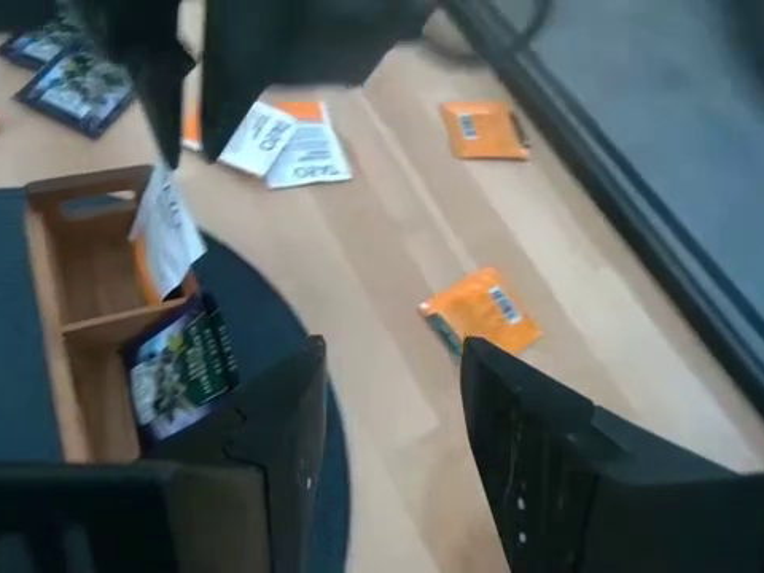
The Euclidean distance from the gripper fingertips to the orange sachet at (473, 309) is 283 millimeters.
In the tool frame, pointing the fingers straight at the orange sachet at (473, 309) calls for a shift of 82 millimeters to the right and 93 millimeters down.
